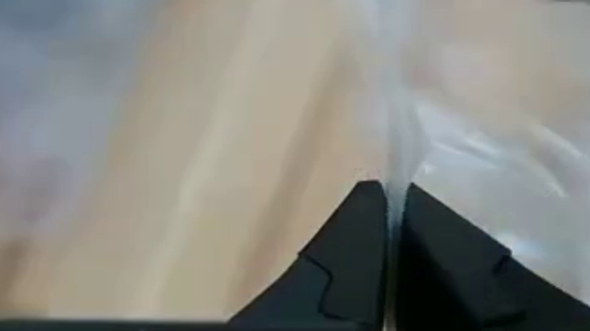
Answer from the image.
I need to know: is the spot at pixel 42,259 over 50 cm from the camera?
no
Judge whether the spot at pixel 113,143 lies more than 70 cm away from the camera.
no
Depth of the spot at pixel 194,310 from the viewer?
24.9 cm
How far into the scene is the spot at pixel 447,29, counting from the camera?
25.9 cm
How far apart, point to point, are the spot at pixel 172,304 and the spot at pixel 35,237?
7.7 cm
What is the distance between the camera and the spot at pixel 35,237?
27.7 cm
Depth to the spot at pixel 172,304, please.
25.2 cm
